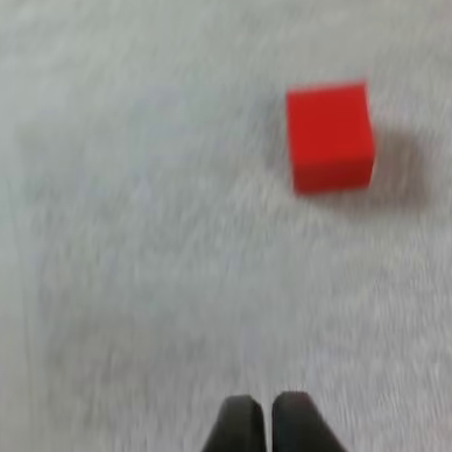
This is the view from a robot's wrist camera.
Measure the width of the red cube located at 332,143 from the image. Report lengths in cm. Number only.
3.9

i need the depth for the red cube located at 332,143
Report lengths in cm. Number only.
33.3

